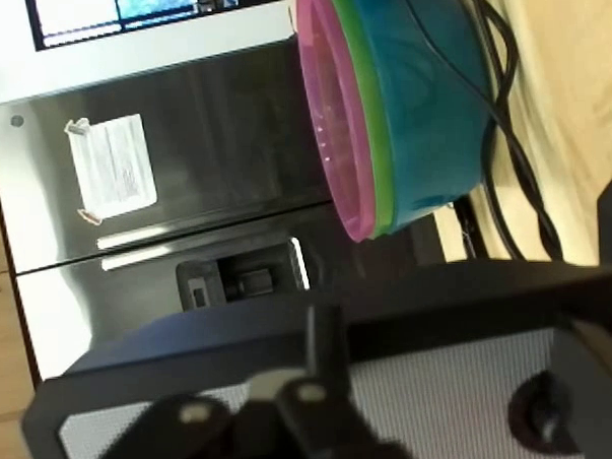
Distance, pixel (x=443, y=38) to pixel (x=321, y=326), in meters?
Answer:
0.189 m
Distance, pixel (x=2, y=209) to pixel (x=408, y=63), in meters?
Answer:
2.118 m
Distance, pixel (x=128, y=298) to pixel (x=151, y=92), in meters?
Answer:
0.601 m
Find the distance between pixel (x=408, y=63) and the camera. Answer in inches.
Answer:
11.8 in
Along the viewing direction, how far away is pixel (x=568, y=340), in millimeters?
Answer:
157 mm
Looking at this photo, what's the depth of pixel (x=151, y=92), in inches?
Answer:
86.8 in
